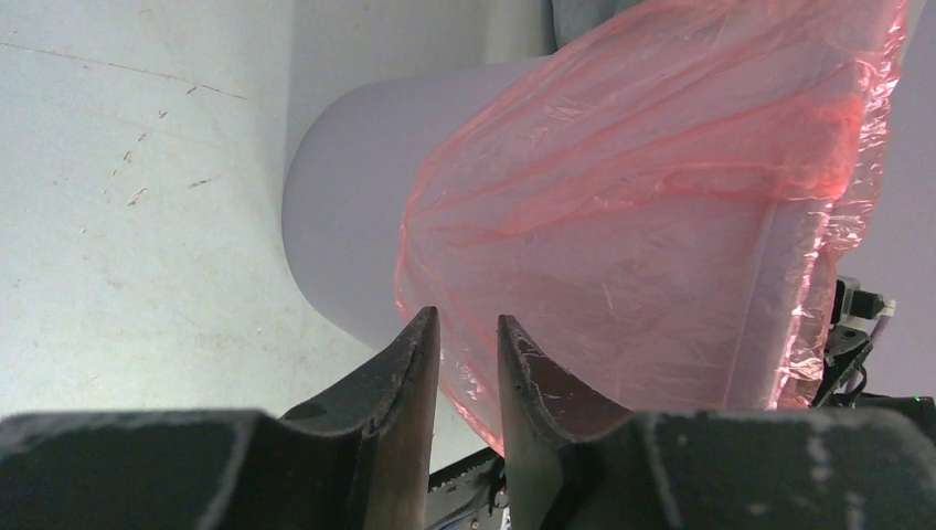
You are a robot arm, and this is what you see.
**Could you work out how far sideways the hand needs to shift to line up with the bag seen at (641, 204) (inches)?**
right by 2.0

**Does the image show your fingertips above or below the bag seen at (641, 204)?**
below

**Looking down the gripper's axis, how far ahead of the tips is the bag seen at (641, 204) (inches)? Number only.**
0.7

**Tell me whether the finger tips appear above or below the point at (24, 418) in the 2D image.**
above

